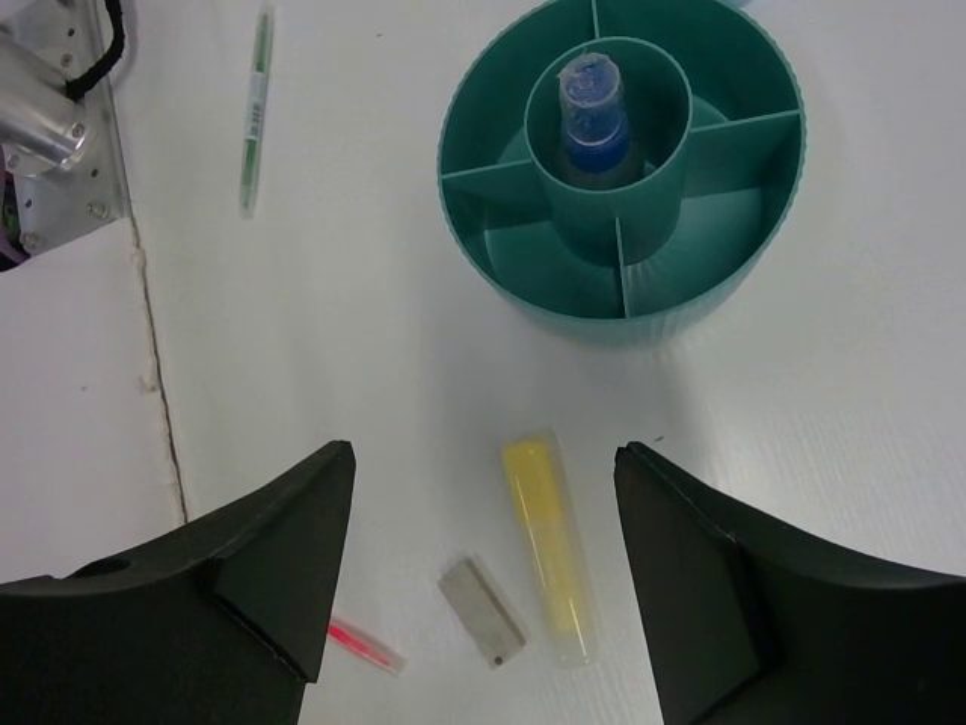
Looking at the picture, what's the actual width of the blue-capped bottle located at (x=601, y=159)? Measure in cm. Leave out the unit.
2.2
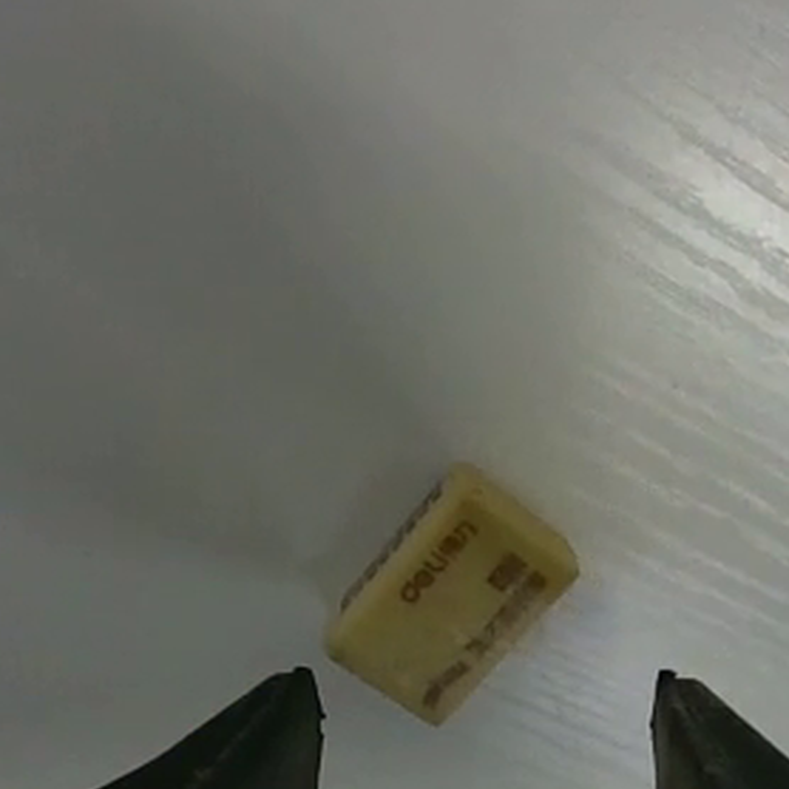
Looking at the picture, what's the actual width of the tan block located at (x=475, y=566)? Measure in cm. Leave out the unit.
2.3
